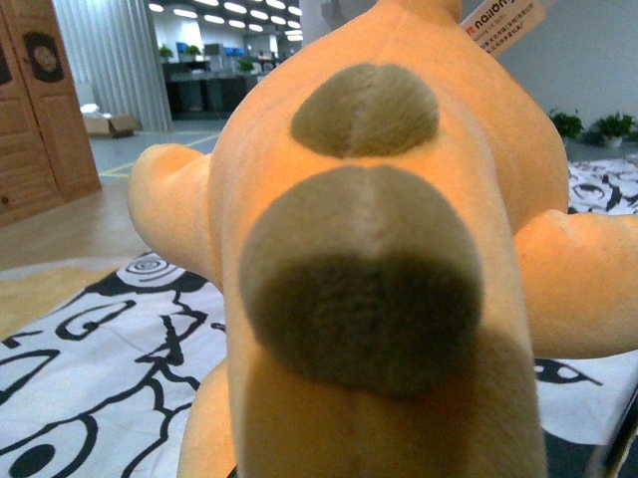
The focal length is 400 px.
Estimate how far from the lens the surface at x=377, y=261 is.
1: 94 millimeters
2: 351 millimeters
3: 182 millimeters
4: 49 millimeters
1
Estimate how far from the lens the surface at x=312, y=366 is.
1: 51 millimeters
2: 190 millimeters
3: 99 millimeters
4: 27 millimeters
3
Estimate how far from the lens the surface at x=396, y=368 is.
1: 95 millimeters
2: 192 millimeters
1
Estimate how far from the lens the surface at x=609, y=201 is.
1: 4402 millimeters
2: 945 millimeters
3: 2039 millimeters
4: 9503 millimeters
2
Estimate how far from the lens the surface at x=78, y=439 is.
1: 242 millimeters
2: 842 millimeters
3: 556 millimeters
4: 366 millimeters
4
